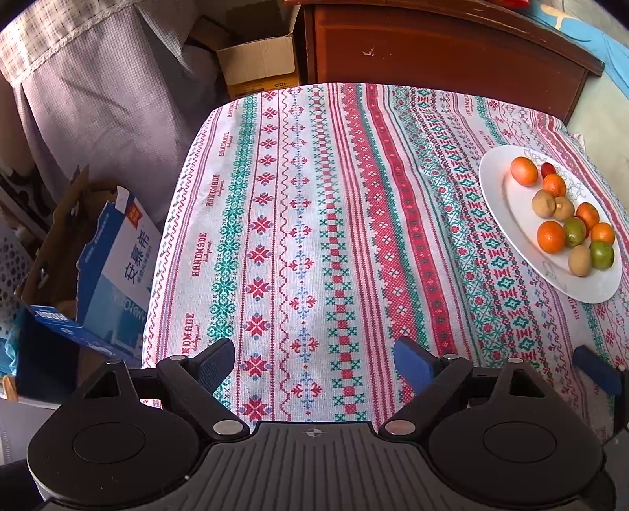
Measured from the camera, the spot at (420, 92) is 12.1in away.
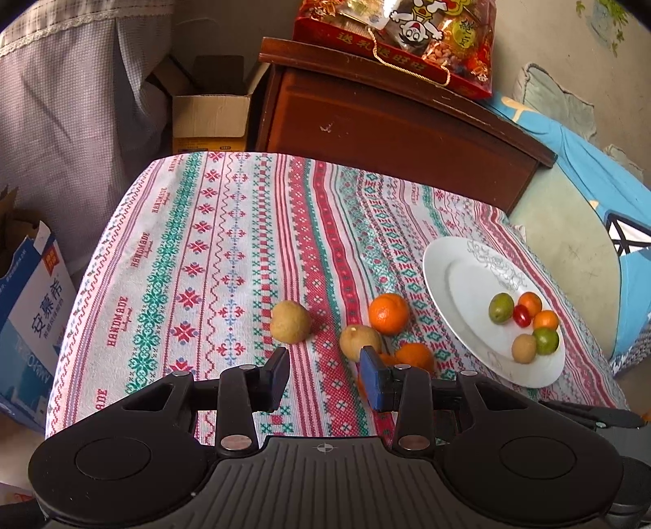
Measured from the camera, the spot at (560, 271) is 15.5in away.
